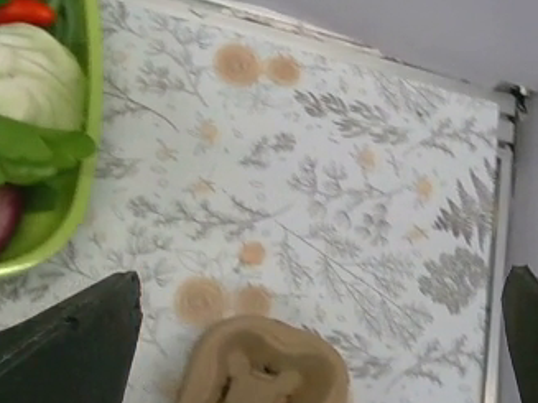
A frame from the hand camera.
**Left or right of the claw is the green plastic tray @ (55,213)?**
Left

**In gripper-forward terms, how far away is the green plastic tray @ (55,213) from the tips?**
Roughly 7.2 inches

